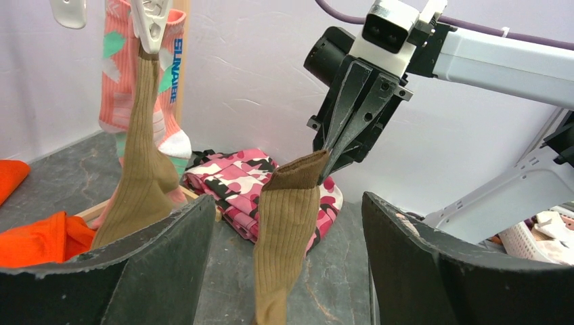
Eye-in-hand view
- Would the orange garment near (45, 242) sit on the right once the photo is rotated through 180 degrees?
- Yes.
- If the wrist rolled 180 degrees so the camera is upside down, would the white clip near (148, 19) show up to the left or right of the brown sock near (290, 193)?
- Right.
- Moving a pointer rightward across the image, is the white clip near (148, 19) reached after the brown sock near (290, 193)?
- No.
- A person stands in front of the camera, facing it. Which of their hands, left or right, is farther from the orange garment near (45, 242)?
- Left.
